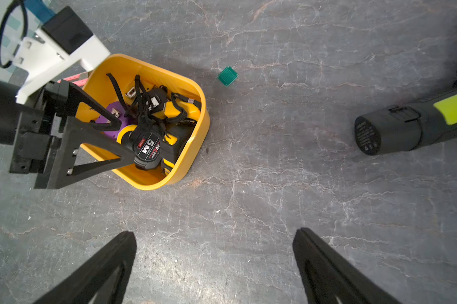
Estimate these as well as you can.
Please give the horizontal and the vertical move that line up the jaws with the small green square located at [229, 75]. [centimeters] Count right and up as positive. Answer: (2.4, 5.8)
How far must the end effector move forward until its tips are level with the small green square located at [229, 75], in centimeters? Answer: 27.1
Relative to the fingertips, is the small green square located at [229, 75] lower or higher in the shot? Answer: higher
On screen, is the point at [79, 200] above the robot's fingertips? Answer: yes
